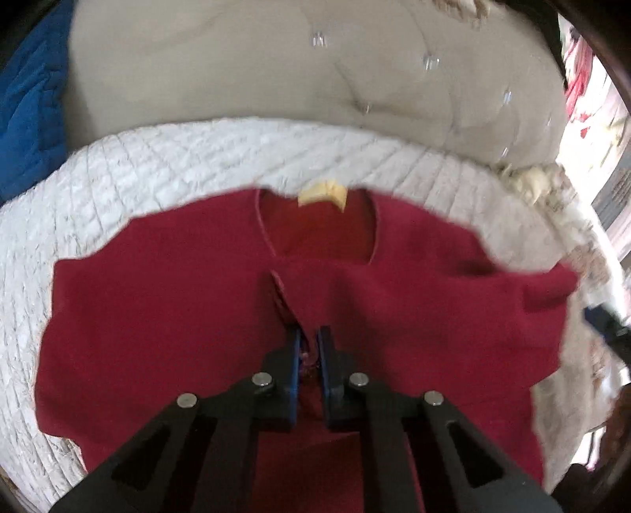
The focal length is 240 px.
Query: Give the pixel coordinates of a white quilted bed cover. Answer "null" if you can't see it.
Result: x=157, y=158
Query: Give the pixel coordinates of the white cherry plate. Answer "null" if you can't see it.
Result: null
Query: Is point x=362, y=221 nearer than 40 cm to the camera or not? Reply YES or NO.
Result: YES.
